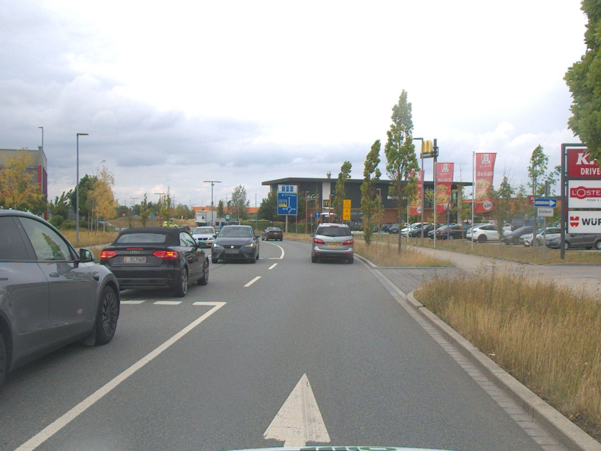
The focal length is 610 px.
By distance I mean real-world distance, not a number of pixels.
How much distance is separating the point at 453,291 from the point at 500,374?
17.5 feet

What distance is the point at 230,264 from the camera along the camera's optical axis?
22.9 meters

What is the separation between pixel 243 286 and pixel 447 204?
122 ft

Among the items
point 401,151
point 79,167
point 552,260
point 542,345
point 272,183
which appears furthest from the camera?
point 272,183

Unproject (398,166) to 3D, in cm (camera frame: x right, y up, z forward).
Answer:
(437, 250, 2684)

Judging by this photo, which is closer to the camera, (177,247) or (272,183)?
(177,247)

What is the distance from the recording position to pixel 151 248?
1219 centimetres

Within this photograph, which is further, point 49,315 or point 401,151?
point 401,151

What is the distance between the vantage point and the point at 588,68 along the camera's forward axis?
6.03m

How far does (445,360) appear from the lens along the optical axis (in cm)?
710

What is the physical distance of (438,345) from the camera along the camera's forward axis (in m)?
8.02

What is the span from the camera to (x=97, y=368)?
21.3ft

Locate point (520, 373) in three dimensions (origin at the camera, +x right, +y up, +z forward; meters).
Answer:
(2.19, -1.40, 5.99)

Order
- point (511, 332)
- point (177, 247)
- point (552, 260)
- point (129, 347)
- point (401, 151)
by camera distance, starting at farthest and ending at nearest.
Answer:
point (401, 151), point (552, 260), point (177, 247), point (129, 347), point (511, 332)

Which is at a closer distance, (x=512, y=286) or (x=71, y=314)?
(x=71, y=314)

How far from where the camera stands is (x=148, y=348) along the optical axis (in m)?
7.51

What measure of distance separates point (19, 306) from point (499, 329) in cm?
533

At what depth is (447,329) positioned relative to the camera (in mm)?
8684

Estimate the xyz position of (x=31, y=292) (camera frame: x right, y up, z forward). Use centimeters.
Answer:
(-248, -59, 566)

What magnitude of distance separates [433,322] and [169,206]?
58475 millimetres

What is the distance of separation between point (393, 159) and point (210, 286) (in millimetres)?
14053

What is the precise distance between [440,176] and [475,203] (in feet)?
25.4

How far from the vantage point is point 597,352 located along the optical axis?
20.9ft
